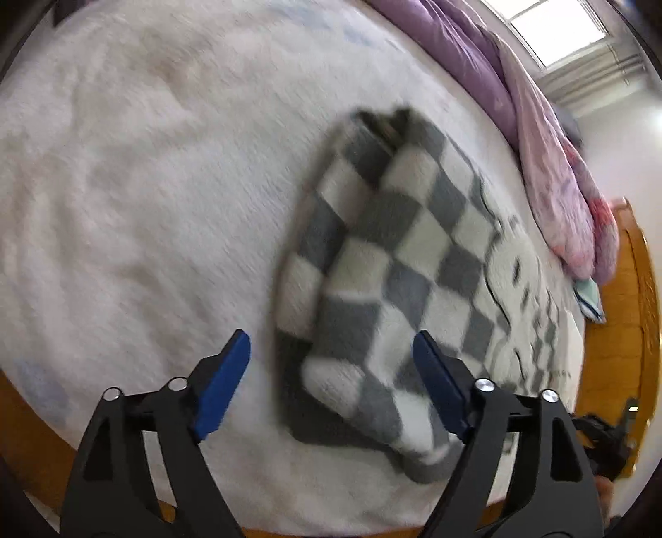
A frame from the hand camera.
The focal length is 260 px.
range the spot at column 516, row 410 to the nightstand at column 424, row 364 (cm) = not found
depth at the spot at column 269, row 348 (cm) = 15.8
depth reading for the white fleece bed cover at column 145, row 186 (cm) = 13.4
real distance the spot at column 140, row 161 to the spot at column 247, row 453 (cm) = 22.1
